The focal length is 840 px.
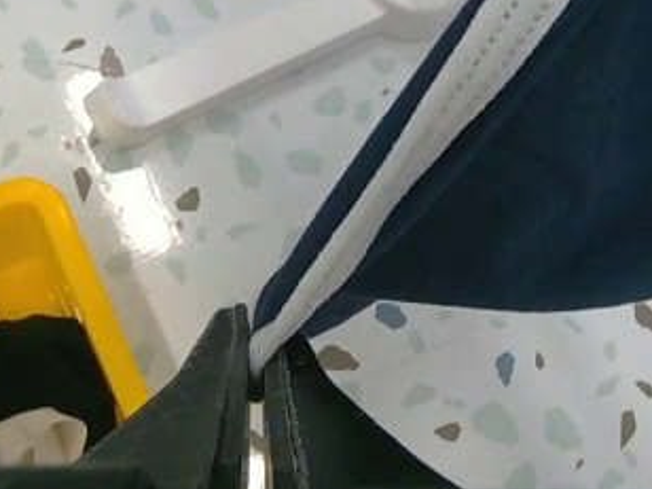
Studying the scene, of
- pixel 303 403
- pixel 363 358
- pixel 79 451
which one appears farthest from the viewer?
pixel 363 358

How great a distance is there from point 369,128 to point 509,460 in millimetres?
176

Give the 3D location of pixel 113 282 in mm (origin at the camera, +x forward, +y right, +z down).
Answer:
(383, -99, 18)

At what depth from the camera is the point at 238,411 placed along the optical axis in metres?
0.100

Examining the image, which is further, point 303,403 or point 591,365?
point 591,365

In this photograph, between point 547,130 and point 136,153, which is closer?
point 547,130

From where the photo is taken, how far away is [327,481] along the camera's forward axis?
0.076 meters

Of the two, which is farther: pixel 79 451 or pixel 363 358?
pixel 363 358

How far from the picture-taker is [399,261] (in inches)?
5.61

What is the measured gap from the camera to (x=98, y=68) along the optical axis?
1.358 ft

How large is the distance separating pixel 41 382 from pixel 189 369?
22.2 cm

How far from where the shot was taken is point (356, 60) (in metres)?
0.443

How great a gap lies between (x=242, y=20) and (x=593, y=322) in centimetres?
23.7

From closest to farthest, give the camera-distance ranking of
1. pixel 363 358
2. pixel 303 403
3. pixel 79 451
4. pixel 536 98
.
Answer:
1. pixel 303 403
2. pixel 536 98
3. pixel 79 451
4. pixel 363 358

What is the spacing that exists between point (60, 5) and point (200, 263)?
0.514ft

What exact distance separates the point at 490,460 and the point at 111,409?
18.0cm

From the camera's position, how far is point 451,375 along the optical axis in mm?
401

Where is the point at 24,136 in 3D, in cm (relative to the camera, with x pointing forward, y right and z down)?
(39.6, -14.7, -5.3)

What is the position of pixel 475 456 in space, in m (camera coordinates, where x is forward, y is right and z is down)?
(0.392, 0.068, 0.098)

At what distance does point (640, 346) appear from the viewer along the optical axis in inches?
16.71

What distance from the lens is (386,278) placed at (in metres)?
0.143

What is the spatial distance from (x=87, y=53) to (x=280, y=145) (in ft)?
0.357

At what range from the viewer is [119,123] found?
0.380 metres
